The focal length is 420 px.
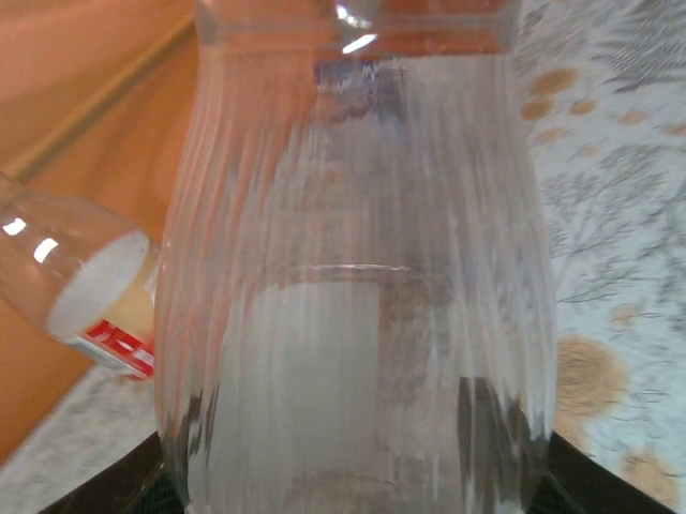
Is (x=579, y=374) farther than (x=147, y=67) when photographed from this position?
No

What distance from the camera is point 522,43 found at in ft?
1.489

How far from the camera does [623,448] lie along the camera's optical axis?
19.1 cm

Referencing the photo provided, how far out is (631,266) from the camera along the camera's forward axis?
242mm

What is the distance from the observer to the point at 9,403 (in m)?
0.469

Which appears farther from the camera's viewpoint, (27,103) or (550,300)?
(27,103)

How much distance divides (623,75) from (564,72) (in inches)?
2.17

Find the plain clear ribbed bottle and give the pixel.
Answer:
(354, 269)

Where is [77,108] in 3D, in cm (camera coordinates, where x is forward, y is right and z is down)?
(46.0, -29.6, -16.5)

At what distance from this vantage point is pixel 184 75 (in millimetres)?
530

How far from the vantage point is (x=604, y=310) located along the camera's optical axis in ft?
0.769

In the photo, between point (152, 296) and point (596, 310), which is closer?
point (152, 296)

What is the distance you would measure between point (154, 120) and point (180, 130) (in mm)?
33

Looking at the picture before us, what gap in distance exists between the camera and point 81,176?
0.475 meters

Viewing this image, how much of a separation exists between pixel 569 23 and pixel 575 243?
303mm

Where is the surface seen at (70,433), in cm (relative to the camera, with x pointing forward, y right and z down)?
(41.5, -27.4, 17.7)

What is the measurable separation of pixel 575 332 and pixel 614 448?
6.3 centimetres

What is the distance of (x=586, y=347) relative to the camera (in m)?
0.226
